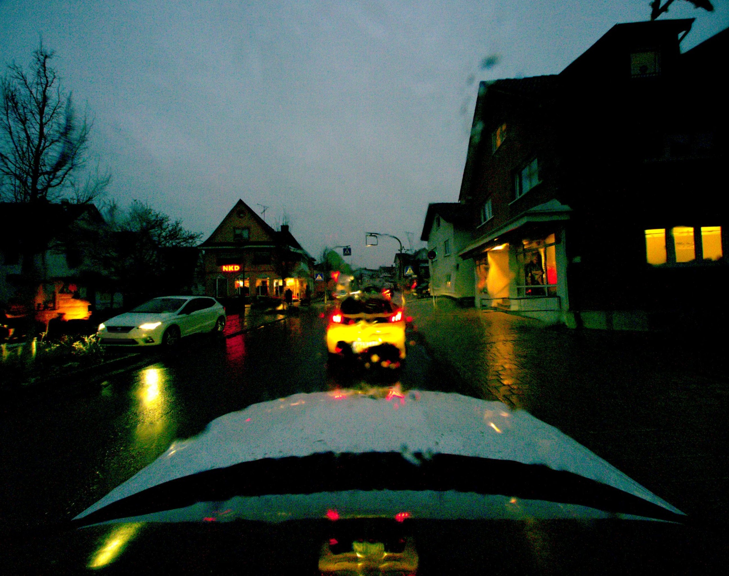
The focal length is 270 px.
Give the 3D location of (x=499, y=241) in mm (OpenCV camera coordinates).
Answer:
(5352, -1806, 11192)

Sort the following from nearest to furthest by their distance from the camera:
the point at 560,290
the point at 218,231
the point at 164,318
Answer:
the point at 164,318 < the point at 560,290 < the point at 218,231

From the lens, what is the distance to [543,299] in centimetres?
950

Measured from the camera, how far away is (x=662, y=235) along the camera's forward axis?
325 inches

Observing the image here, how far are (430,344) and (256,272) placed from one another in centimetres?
3185

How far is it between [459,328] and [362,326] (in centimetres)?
501

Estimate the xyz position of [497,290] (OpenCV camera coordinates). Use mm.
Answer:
(6483, 184, 13800)

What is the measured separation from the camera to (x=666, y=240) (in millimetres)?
8331

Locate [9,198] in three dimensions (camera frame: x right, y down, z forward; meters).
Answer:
(-6.23, -1.50, 4.72)

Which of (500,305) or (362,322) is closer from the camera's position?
(362,322)

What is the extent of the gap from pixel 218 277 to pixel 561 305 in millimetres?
35049

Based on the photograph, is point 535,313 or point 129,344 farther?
point 535,313

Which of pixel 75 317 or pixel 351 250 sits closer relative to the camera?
pixel 75 317

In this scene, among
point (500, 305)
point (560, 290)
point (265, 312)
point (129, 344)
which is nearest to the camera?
point (129, 344)

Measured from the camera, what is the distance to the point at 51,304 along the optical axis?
10572 mm

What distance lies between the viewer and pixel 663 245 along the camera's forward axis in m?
8.27

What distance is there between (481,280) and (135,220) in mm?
19194

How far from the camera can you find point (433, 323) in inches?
421

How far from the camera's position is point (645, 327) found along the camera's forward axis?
816 centimetres

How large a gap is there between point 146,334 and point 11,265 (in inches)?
1183

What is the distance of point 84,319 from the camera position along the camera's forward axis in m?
9.75

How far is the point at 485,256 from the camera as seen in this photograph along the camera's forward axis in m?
15.0

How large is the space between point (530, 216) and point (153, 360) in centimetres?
1101
